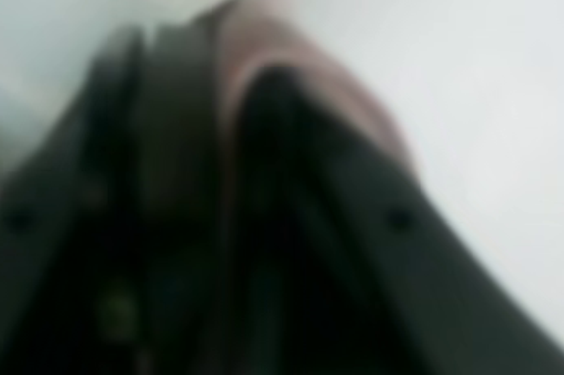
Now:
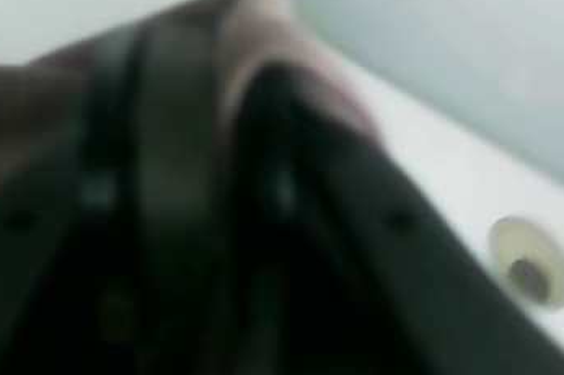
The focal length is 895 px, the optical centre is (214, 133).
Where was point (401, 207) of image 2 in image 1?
on the gripper
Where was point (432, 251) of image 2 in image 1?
on the gripper
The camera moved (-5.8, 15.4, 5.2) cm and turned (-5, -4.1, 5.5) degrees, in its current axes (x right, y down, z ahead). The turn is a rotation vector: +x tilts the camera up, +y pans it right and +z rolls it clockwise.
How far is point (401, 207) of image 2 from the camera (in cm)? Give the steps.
Same point in image 1: it moves with the camera, so can't triangulate
Depth ≈ 8.6 cm
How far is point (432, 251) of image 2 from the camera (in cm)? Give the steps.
Same point in image 1: it moves with the camera, so can't triangulate
Depth ≈ 8.0 cm
